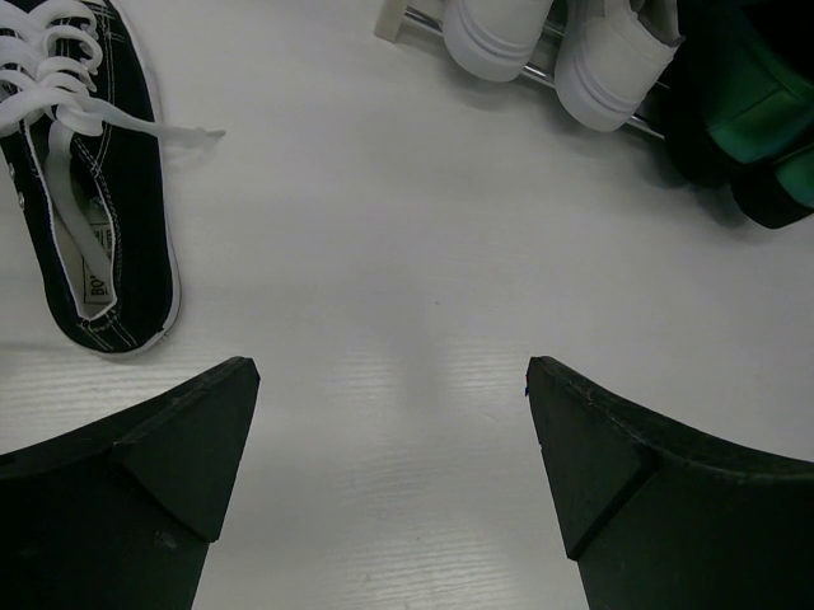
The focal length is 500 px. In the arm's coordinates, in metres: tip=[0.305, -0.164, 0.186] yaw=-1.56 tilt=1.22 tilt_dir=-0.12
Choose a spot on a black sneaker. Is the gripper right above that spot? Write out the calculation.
Black sneaker: pixel (80, 130)
Going straight down, the gripper lands at: (308, 419)
Error right in the image ≈ -0.121 m
Error up in the image ≈ 0.114 m
Image right, in the arm's axes = (cos(yaw), sin(yaw)) = (cos(-1.56), sin(-1.56)) = (0.011, -1.000)
Image up, in the arm's axes = (-sin(yaw), cos(yaw)) = (1.000, 0.011)
Move = error right * image right + error up * image up = -0.121 * (0.011, -1.000) + 0.114 * (1.000, 0.011) = (0.113, 0.122) m
New position = tip + move = (0.305, -0.164) + (0.113, 0.122) = (0.418, -0.042) m
Distance to move = sqrt(0.113^2 + 0.122^2) = 0.166 m
Lined up (within 0.02 m)? 0.166 >= 0.02, so no
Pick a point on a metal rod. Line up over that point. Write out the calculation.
Metal rod: pixel (529, 73)
Going straight down, the gripper lands at: (308, 419)
Error right in the image ≈ 0.156 m
Error up in the image ≈ 0.275 m
Image right, in the arm's axes = (cos(yaw), sin(yaw)) = (cos(-1.56), sin(-1.56)) = (0.011, -1.000)
Image up, in the arm's axes = (-sin(yaw), cos(yaw)) = (1.000, 0.011)
Move = error right * image right + error up * image up = 0.156 * (0.011, -1.000) + 0.275 * (1.000, 0.011) = (0.277, -0.153) m
New position = tip + move = (0.305, -0.164) + (0.277, -0.153) = (0.582, -0.317) m
Distance to move = sqrt(0.277^2 + (-0.153)^2) = 0.316 m
Lined up before the move (within 0.02 m)? 0.316 >= 0.02, so no
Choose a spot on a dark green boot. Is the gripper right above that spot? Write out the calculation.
Dark green boot: pixel (739, 102)
Going straight down, the gripper lands at: (308, 419)
Error right in the image ≈ 0.296 m
Error up in the image ≈ 0.234 m
Image right, in the arm's axes = (cos(yaw), sin(yaw)) = (cos(-1.56), sin(-1.56)) = (0.011, -1.000)
Image up, in the arm's axes = (-sin(yaw), cos(yaw)) = (1.000, 0.011)
Move = error right * image right + error up * image up = 0.296 * (0.011, -1.000) + 0.234 * (1.000, 0.011) = (0.237, -0.293) m
New position = tip + move = (0.305, -0.164) + (0.237, -0.293) = (0.542, -0.457) m
Distance to move = sqrt(0.237^2 + (-0.293)^2) = 0.377 m
Lined up (within 0.02 m)? 0.377 >= 0.02, so no
